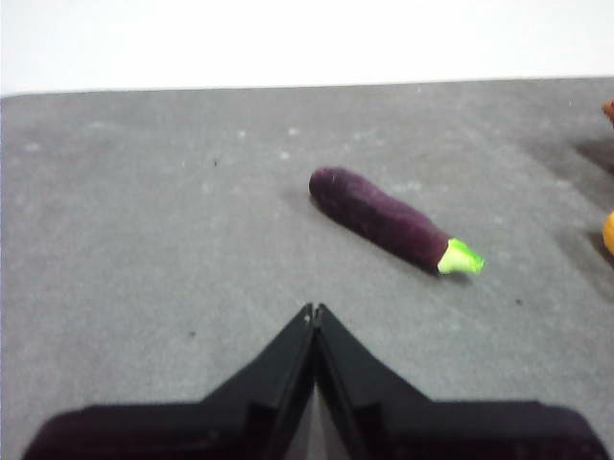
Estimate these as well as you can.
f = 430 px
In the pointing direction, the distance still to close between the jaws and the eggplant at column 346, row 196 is 23.2 centimetres.
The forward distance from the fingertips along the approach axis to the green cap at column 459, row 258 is 15.6 centimetres.
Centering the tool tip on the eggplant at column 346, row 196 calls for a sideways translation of 2.7 centimetres right.
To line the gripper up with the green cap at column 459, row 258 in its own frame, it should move 9.8 centimetres right and 5.0 centimetres down.
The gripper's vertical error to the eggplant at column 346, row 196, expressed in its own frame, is 2.8 centimetres down.
